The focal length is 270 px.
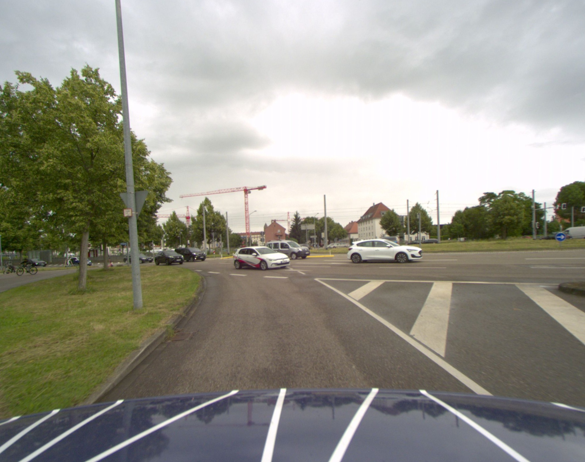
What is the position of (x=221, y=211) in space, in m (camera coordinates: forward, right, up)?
(72.61, -19.01, 5.05)

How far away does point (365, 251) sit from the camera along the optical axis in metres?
16.7

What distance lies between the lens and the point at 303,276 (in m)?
12.9

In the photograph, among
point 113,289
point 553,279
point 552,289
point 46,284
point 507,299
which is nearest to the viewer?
point 507,299

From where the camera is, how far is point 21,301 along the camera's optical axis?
973 cm

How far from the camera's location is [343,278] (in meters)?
11.7

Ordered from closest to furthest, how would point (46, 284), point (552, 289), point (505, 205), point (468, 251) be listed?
point (552, 289), point (46, 284), point (468, 251), point (505, 205)

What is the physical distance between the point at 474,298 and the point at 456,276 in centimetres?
403

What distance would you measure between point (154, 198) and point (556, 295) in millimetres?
19086

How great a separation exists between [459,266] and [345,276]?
20.2ft

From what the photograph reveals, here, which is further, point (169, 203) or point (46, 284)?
point (169, 203)

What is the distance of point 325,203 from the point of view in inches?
1686

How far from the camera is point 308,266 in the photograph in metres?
18.1

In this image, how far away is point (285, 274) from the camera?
1466 centimetres

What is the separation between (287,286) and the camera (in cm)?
1038

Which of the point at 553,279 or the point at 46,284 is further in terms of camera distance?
the point at 46,284

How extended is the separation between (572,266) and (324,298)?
1158cm

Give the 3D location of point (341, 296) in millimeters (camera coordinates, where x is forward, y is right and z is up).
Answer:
(8046, 1463, -1967)

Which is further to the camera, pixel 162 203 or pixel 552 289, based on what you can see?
pixel 162 203

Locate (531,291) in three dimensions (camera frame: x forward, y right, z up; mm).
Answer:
(7448, 6445, -1663)

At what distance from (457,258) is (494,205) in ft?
222

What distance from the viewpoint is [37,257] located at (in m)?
55.0

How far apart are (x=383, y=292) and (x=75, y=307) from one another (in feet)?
31.7
